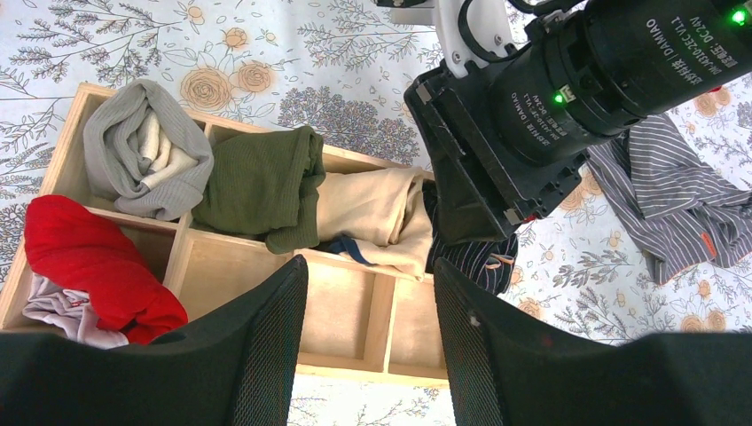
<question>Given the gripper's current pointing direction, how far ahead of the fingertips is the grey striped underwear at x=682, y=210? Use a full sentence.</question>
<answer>The forward distance from the fingertips along the gripper's axis to the grey striped underwear at x=682, y=210 is 19.7 centimetres.</answer>
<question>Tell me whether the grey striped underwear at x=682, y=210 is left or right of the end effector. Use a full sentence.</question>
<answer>Relative to the end effector, the grey striped underwear at x=682, y=210 falls on the right.</answer>
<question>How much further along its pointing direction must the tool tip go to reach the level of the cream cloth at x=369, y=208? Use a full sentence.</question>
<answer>Depth-wise, along the approach, the cream cloth at x=369, y=208 lies in front of the fingers by 9.4 centimetres.</answer>
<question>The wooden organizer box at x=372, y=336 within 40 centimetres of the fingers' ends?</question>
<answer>Yes.</answer>
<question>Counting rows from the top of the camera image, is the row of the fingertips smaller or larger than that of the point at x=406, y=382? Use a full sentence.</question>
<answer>The row number is smaller for the fingertips.</answer>
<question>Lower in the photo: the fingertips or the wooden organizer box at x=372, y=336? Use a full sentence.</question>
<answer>In the photo, the wooden organizer box at x=372, y=336 appears lower than the fingertips.</answer>
